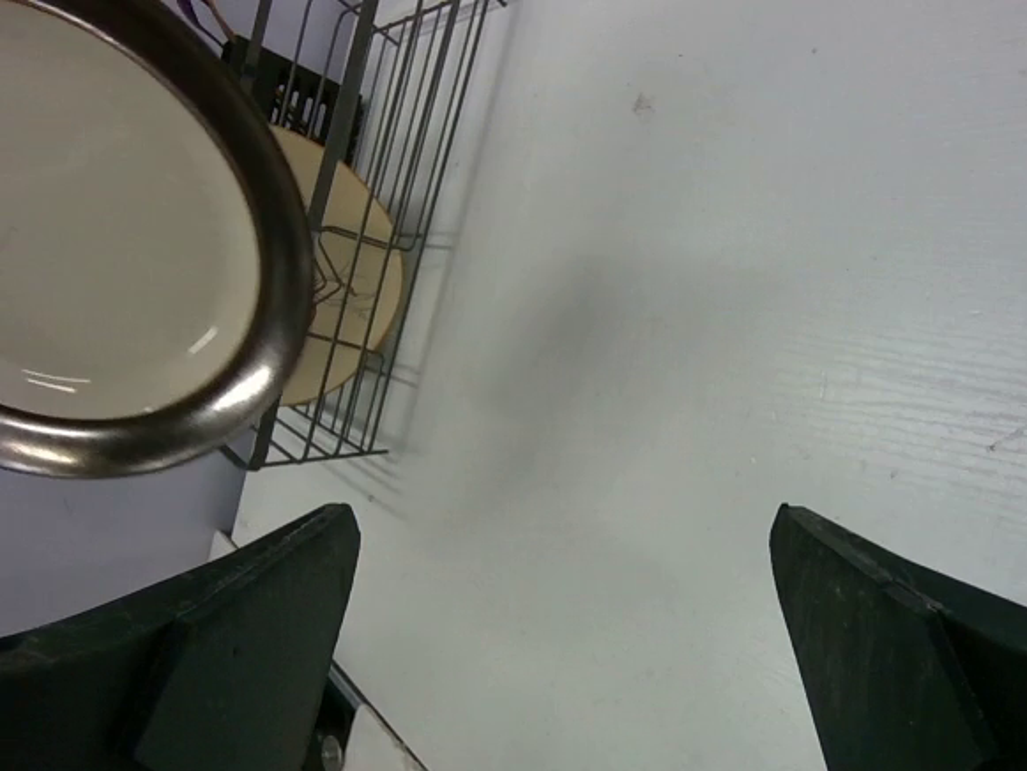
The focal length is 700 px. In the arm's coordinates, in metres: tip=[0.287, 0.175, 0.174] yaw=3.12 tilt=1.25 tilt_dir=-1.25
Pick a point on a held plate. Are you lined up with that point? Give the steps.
Held plate: at (108, 267)
Where the gripper would land if lowered straight down: (888, 553)
Error right in the image ~ -0.210 m
Error up in the image ~ 0.116 m
Image right, in the arm's axes = (cos(yaw), sin(yaw)) = (cos(3.12), sin(3.12)) = (-1.000, 0.022)
Image up, in the arm's axes = (-sin(yaw), cos(yaw)) = (-0.022, -1.000)
Move = error right * image right + error up * image up = -0.210 * (-1.000, 0.022) + 0.116 * (-0.022, -1.000) = (0.207, -0.121) m
New position = tip + move = (0.287, 0.175) + (0.207, -0.121) = (0.494, 0.054) m
Distance to move = sqrt(0.207**2 + (-0.121)**2) = 0.240 m
Lined up (within 0.02 m)? 0.240 >= 0.02, so no
